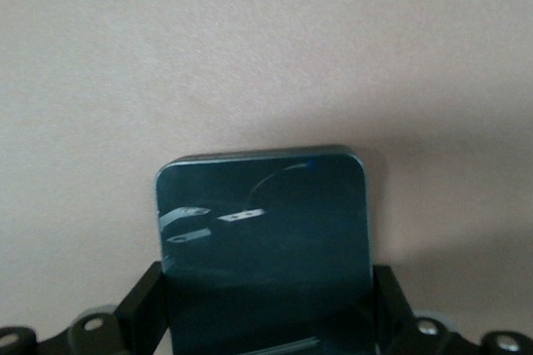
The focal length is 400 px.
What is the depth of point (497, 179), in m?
0.145
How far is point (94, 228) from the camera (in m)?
0.162
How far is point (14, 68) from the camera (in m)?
0.161
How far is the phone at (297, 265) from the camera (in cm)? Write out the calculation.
Physical span ≈ 7.1 cm
Endpoints: (165, 275), (370, 260)
Span in the image = √((370 - 165)² + (275 - 260)²) = 206 px
Depth = focal length × physical span / span in the image = 400 × 7.1 / 206 = 13.8 cm
